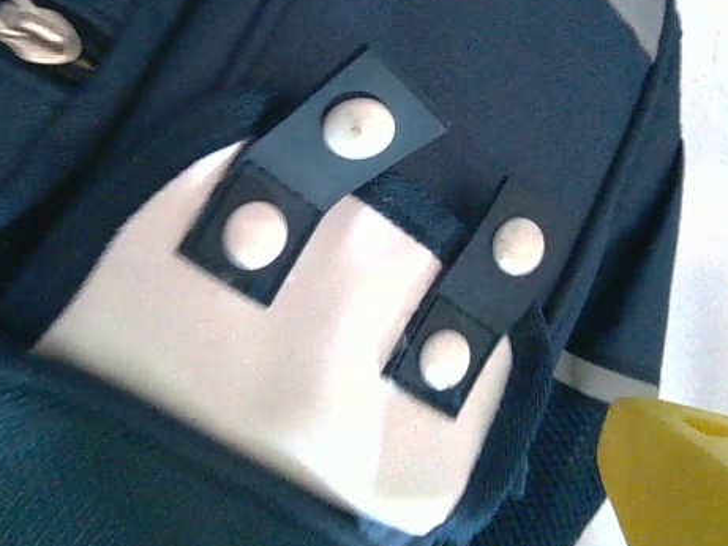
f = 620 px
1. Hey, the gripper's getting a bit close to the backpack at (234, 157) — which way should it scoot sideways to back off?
right
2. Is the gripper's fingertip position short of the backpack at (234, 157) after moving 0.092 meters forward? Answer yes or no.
no
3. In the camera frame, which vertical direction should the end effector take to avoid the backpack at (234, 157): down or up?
down
